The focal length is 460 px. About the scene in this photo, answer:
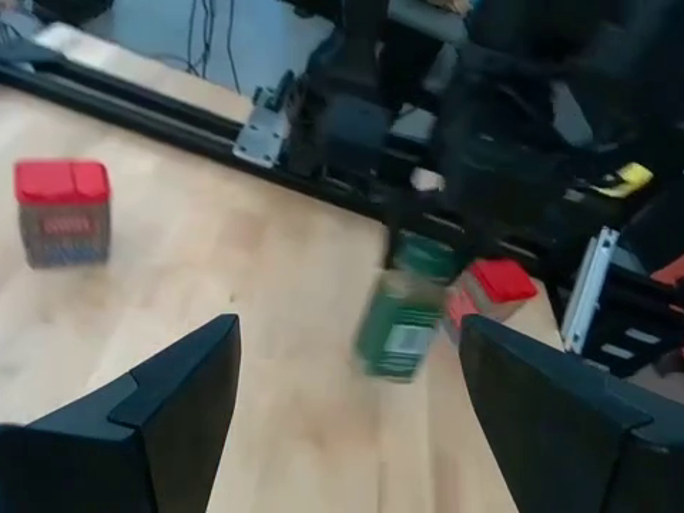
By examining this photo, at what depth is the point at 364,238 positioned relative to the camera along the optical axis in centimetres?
55.7

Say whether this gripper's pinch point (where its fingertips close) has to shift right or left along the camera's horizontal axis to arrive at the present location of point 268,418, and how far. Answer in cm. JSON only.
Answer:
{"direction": "left", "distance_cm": 6.0}

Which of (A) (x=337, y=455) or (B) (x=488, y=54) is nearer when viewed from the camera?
(B) (x=488, y=54)

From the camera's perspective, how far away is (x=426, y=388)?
442 millimetres

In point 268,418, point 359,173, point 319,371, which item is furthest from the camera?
point 319,371

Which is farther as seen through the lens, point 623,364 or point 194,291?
point 623,364

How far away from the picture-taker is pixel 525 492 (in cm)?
8.5

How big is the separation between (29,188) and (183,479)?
1.083ft

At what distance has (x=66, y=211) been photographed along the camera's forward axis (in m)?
0.34

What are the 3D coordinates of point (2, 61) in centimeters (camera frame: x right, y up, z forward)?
(-38.6, 22.1, 49.2)

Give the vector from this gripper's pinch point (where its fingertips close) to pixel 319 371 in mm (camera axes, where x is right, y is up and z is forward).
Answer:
(-22, -81, 298)

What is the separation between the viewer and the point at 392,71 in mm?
810

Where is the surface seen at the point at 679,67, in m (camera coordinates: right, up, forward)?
(0.133, 0.075, 0.193)

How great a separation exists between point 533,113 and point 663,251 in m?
2.35

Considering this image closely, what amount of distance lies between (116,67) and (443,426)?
0.59 m

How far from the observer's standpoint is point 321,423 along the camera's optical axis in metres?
0.38

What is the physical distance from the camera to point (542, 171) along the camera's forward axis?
0.748 ft

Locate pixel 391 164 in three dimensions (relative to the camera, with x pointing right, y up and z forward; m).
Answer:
(0.029, 0.056, 0.287)

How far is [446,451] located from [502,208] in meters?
0.25

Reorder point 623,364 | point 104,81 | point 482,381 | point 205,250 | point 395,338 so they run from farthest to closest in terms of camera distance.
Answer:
point 623,364 → point 104,81 → point 205,250 → point 395,338 → point 482,381

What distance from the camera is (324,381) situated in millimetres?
403

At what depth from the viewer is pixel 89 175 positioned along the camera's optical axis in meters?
0.35

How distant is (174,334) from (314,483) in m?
0.16

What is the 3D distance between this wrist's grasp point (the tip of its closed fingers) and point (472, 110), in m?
0.18

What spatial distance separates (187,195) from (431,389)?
0.32 m

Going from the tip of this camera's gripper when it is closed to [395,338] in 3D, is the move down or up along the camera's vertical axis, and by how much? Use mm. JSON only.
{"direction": "down", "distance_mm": 38}

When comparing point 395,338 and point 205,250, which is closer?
point 395,338
